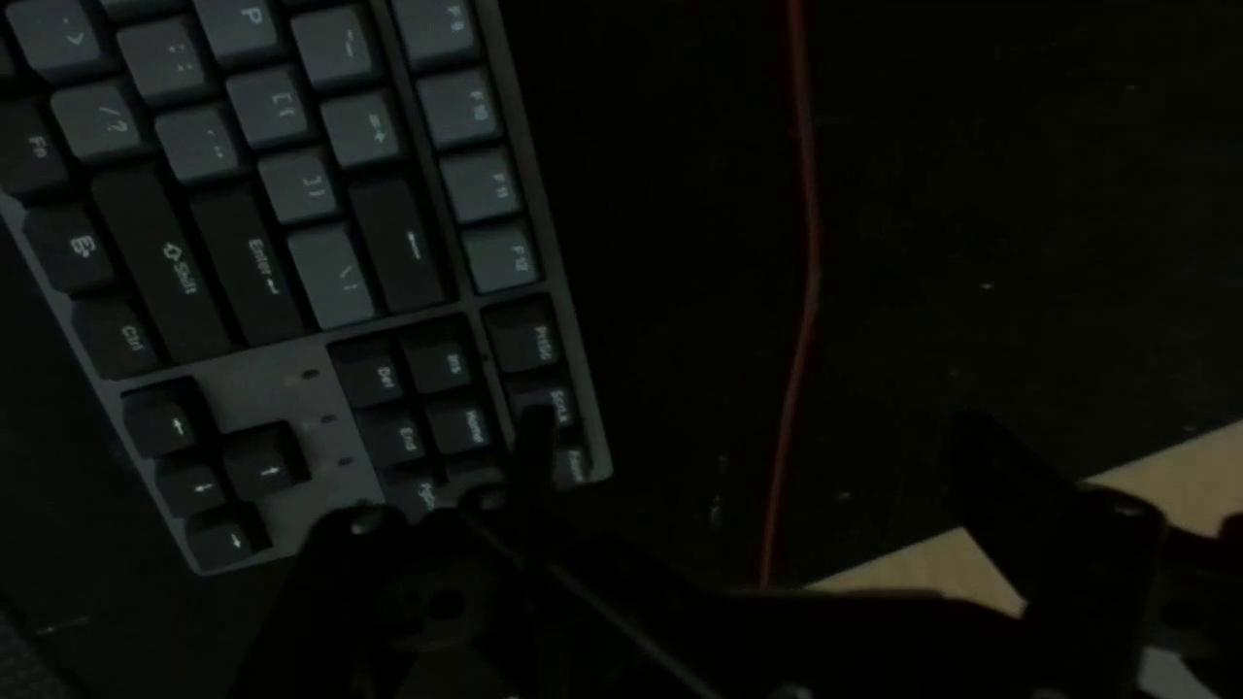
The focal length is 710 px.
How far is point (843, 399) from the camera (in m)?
0.257
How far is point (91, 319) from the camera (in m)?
0.173
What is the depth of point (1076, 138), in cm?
24.0
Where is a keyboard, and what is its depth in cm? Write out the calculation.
Position in the image: (277, 184)
Opposite edges: (49, 303), (541, 183)
Size in pixels = √((541 − 49)² + (303 − 183)²) = 506 px
True size ≈ 12.5 cm
Distance from the camera = focal length × true size ÷ size in pixels = 710 × 12.5 ÷ 506 = 17.5 cm
